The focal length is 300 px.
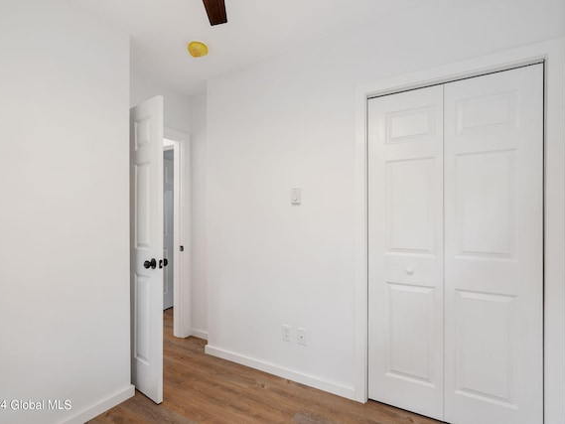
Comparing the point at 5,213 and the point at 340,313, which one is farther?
the point at 340,313

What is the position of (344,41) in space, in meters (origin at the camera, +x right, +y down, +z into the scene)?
(0.42, -1.16, 2.05)

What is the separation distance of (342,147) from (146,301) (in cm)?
171

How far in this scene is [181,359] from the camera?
103 inches

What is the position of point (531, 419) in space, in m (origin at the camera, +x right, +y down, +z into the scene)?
(1.28, 1.06, 1.53)

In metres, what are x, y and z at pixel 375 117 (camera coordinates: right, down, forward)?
(0.61, -0.62, 1.96)

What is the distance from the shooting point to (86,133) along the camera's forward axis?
1871 millimetres

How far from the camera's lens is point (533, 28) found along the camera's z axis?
1.50 meters

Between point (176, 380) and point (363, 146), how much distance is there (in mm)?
2161

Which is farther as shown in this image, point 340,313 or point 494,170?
point 340,313

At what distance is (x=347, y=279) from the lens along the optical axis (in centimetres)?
203

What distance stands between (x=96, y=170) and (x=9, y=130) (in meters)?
0.45

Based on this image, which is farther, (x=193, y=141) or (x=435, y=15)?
(x=193, y=141)

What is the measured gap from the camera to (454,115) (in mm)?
1723

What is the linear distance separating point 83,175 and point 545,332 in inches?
105

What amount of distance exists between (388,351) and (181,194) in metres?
2.38

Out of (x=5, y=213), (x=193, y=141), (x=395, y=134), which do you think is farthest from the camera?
(x=193, y=141)

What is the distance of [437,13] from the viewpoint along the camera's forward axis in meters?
1.74

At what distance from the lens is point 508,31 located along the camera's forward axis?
1558 mm

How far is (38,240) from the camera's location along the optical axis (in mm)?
1658

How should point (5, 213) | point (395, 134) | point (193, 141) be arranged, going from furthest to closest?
1. point (193, 141)
2. point (395, 134)
3. point (5, 213)

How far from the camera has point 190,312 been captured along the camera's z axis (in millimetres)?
3187

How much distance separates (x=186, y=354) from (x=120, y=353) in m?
0.80
